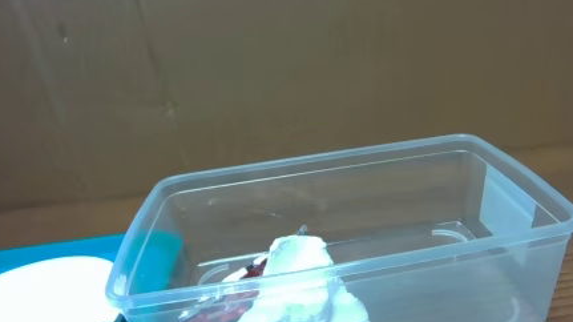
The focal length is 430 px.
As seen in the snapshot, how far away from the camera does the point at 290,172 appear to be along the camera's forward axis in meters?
0.429

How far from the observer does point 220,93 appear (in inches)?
23.32

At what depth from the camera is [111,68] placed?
1.907 feet

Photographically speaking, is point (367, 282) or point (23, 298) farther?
point (23, 298)

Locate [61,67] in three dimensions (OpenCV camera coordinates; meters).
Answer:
(-0.284, -0.118, 0.582)

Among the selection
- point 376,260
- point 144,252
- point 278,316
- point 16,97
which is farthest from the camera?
point 16,97

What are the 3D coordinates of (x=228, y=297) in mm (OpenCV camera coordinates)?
(-36, 84, 265)

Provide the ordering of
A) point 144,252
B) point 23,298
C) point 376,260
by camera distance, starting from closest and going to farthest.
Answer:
point 376,260, point 144,252, point 23,298

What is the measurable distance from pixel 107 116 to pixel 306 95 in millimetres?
270

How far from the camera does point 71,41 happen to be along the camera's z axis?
570 mm

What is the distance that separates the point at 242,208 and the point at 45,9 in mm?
354

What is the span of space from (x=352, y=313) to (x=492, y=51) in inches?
17.39

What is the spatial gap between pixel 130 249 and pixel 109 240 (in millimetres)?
207

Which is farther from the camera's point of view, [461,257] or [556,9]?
[556,9]

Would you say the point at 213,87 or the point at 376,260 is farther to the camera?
the point at 213,87

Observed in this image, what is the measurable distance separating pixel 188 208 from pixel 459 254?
0.876 ft

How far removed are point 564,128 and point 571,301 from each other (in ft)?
1.204

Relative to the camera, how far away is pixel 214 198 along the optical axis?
1.413ft

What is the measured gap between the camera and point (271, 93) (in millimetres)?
591

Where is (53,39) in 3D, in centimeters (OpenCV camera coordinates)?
(-28.6, -14.9, 56.9)

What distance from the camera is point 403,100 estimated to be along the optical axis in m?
0.592

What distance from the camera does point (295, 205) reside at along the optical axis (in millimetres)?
442

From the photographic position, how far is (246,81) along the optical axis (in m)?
0.586
